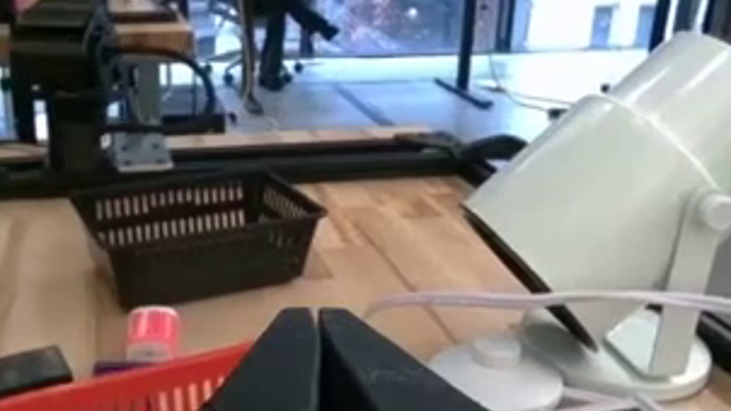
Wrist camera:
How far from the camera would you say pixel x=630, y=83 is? 43.8 cm.
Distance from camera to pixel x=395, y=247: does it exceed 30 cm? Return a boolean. True
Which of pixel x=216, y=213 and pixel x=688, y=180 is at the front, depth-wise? Pixel x=688, y=180.
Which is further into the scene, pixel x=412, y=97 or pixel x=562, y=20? Pixel x=562, y=20.
